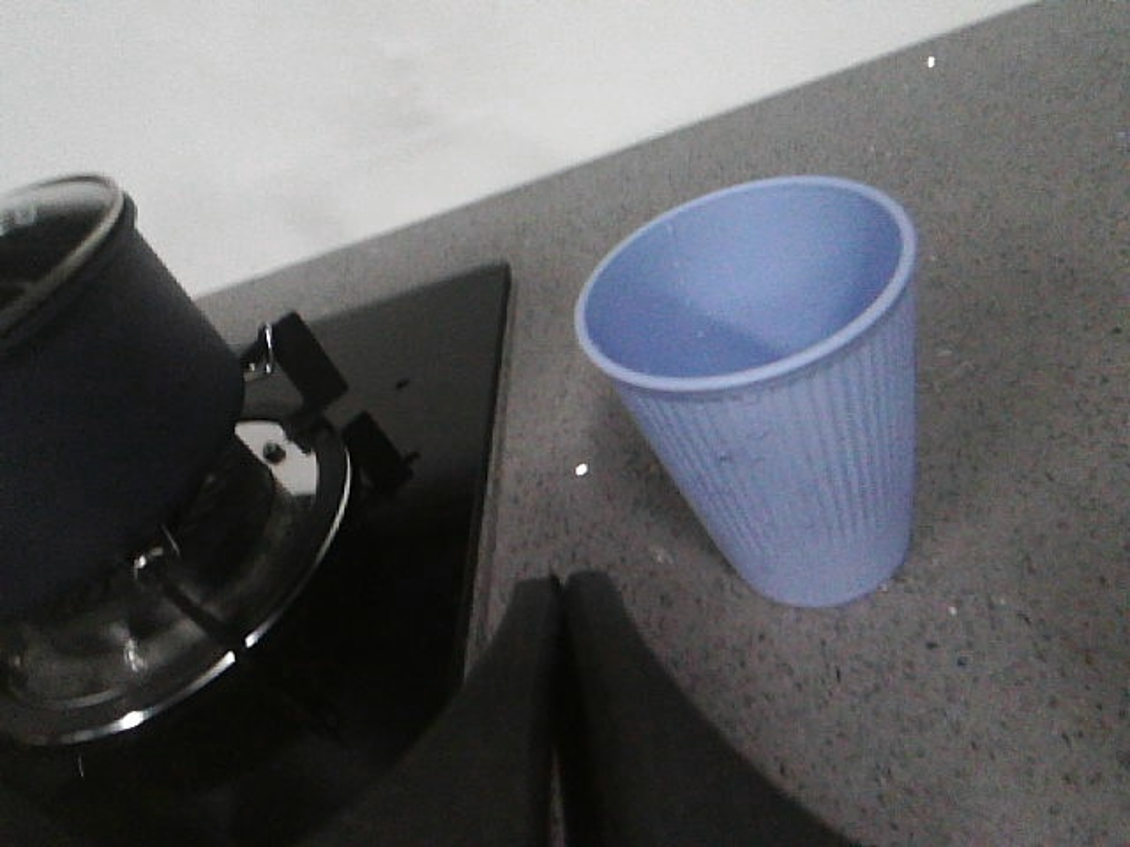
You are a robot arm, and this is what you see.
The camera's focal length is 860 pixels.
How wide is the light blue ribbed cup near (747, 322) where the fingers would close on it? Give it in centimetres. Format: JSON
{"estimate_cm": 7.0}

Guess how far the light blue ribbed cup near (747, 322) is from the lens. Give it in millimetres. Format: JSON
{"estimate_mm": 256}

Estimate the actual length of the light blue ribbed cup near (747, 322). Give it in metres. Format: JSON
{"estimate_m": 0.113}

